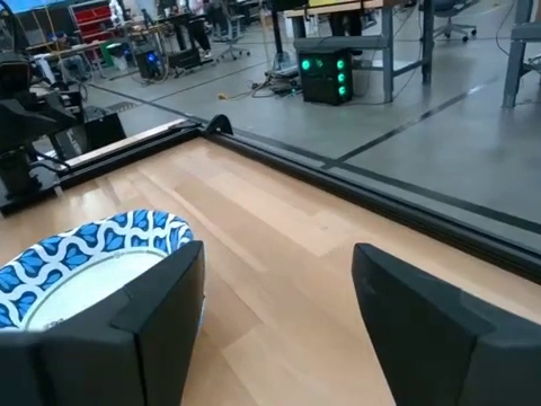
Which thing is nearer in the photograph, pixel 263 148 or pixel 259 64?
pixel 263 148

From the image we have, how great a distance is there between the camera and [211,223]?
48.8 cm

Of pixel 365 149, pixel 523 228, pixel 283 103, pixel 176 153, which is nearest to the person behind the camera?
pixel 176 153

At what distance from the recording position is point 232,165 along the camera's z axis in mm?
650

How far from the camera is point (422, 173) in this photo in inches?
92.56

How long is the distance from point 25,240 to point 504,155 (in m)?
2.603

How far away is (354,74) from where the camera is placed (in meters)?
4.050

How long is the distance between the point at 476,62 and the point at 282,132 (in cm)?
238.8

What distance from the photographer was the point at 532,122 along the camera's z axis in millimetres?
2688

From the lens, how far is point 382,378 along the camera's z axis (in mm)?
263

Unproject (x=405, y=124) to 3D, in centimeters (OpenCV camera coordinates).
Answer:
(108.7, -63.6, 305.6)

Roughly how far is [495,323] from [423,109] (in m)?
3.519

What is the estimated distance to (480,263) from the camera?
34.7cm

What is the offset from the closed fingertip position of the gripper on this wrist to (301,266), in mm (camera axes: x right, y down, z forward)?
(28, 47, 273)

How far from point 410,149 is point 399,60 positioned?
1.800 m

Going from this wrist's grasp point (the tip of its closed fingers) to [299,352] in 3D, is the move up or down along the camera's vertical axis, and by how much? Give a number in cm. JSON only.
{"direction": "down", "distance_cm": 9.9}

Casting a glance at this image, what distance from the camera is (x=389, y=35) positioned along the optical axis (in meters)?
3.362

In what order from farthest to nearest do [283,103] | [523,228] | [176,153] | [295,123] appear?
[283,103], [295,123], [523,228], [176,153]

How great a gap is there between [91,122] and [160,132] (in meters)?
1.968

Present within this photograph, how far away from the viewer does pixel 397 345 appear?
0.279 feet

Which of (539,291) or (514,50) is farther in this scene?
(514,50)

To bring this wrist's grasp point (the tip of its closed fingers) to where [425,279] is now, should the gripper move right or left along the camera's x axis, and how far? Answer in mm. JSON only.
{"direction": "right", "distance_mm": 31}

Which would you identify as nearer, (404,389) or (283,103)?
(404,389)

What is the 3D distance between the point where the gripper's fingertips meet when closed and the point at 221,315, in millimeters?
251

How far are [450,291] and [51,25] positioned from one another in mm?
5788

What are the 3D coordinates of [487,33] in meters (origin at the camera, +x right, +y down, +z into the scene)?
(2.861, -2.245, 5.026)

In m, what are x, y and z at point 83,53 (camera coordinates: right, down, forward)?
(-2.651, -2.123, 5.022)
